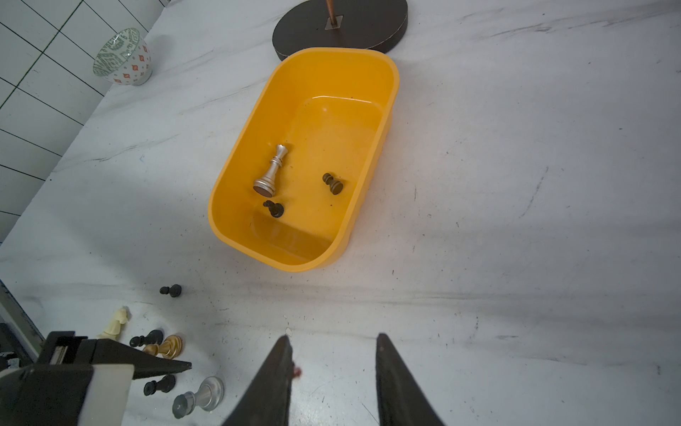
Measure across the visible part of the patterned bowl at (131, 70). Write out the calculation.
True size ≈ 11.7 cm
Edge pixels: (96, 75), (148, 49)
Size in pixels = √((148 - 96)² + (75 - 49)²) = 58 px
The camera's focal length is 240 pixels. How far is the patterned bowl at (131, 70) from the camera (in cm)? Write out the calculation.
Depth = focal length · true size / size in pixels = 240 · 11.7 / 58 = 48.4 cm
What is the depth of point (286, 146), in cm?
33.8
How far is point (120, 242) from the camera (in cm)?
37.8
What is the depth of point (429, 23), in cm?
34.4
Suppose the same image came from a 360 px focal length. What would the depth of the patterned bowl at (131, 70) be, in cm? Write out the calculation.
Depth = focal length · true size / size in pixels = 360 · 11.7 / 58 = 72.6 cm
